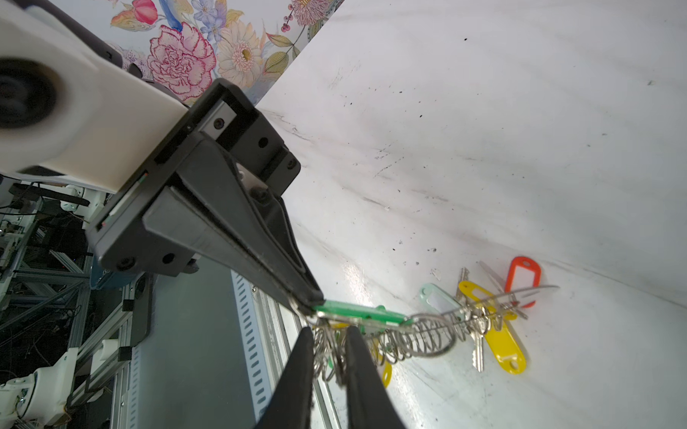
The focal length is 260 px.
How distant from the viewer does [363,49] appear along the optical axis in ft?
1.447

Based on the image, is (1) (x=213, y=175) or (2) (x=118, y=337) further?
(2) (x=118, y=337)

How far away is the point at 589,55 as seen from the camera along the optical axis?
0.868ft

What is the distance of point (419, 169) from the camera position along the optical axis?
32.8 cm

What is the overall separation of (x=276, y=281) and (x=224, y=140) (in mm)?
83

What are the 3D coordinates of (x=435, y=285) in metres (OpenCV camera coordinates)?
(0.097, 0.069, 0.285)

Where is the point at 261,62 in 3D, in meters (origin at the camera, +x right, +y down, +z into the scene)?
(-0.200, -0.346, 0.582)

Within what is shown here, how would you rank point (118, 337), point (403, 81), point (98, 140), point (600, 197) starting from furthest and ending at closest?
point (118, 337) → point (403, 81) → point (600, 197) → point (98, 140)

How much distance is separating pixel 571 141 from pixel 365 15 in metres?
0.394

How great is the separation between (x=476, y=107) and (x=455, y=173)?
0.082 metres

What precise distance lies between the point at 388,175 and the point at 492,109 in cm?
13.8

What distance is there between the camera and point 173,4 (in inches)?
17.32

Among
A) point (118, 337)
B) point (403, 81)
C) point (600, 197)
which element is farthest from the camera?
point (118, 337)

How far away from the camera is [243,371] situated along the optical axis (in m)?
0.391

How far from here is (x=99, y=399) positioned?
0.639 meters

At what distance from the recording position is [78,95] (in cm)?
6.8

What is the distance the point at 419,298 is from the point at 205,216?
0.248 m

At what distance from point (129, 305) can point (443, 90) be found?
2.712 feet

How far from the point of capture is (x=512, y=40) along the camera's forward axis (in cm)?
30.8

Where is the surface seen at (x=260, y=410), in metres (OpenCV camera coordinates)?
(-0.116, 0.251, 0.359)

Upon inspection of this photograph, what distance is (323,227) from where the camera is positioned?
0.384 metres

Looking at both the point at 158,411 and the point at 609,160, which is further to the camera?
the point at 158,411
